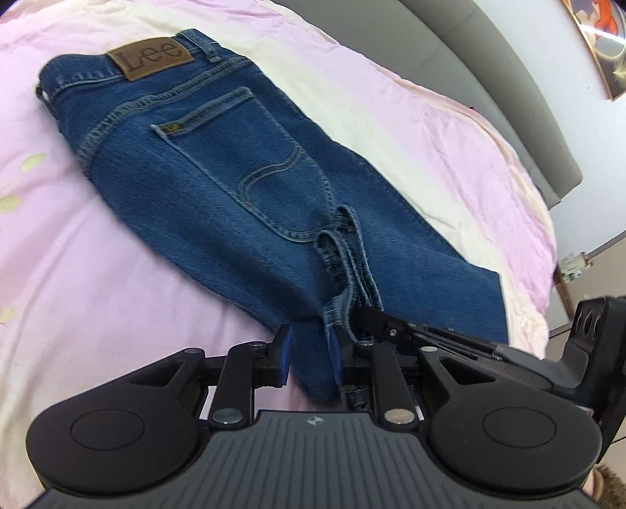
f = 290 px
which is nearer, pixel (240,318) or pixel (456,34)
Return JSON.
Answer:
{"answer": "pixel (240,318)"}
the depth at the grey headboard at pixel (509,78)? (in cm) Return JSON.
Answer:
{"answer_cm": 75.5}
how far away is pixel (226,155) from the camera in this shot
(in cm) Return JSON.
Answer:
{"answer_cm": 21.3}
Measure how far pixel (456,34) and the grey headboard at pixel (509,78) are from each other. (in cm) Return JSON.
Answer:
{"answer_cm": 27.6}
